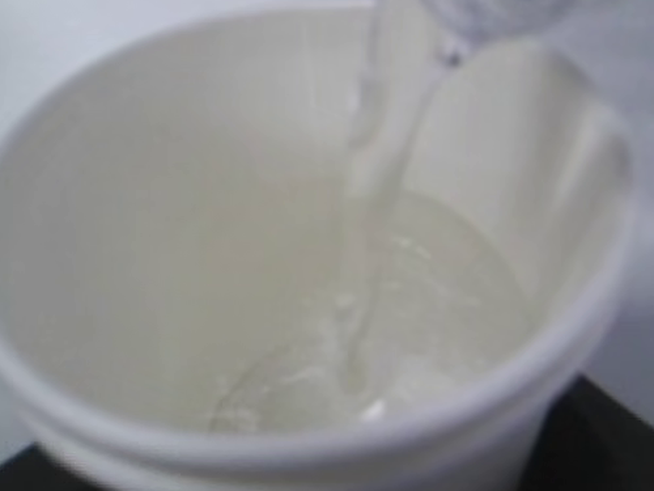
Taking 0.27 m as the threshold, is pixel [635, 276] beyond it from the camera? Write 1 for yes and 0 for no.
0

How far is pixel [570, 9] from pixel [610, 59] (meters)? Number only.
0.032

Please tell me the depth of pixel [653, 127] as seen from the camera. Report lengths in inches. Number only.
7.9

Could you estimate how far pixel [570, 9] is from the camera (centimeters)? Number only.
24.2

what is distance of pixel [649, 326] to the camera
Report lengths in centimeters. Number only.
16.2

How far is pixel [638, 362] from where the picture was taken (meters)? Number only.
0.157

